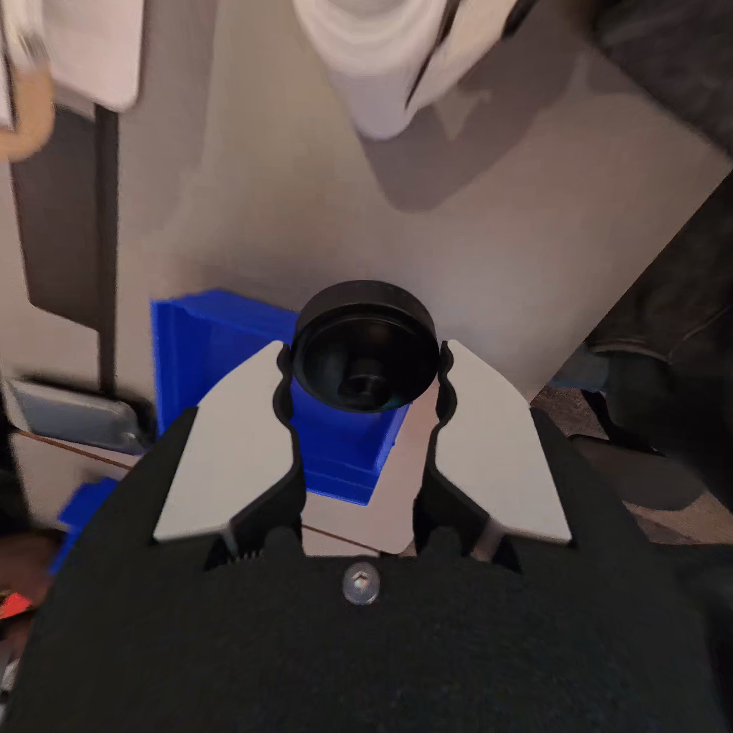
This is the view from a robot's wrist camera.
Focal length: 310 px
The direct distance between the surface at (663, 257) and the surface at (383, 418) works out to 41 centimetres.
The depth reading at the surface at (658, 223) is 32 centimetres.
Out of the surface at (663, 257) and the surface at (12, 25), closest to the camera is the surface at (12, 25).
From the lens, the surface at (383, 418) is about 47 centimetres away.
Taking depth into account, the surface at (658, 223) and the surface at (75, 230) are 66 centimetres apart.
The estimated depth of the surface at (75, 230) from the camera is 38 centimetres.
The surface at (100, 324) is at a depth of 44 centimetres.
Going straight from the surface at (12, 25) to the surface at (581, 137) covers 43 centimetres.
